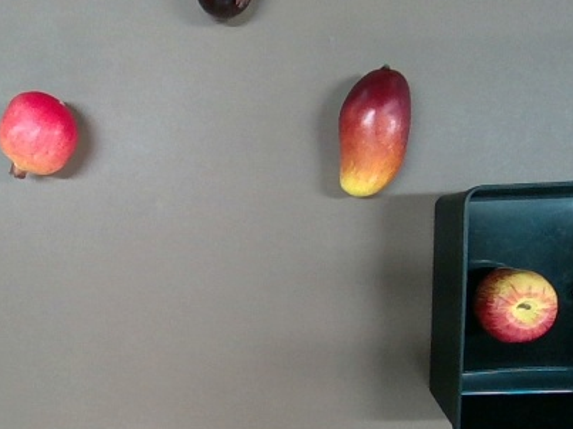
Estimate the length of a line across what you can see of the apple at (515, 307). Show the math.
Real span ≈ 7.1 cm
Opposite edges: (515, 269), (515, 341)
Span in the image = 341 - 269 = 72 px
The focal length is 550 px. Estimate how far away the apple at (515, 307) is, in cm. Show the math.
Distance from the camera = focal length * real span / span in the image = 550 * 7.1 / 72 = 54.2 cm
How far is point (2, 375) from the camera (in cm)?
64.5
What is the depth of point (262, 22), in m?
0.555
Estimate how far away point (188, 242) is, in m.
0.602
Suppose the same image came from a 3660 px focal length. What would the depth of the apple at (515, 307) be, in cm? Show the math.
Distance from the camera = focal length * real span / span in the image = 3660 * 7.1 / 72 = 360.9 cm
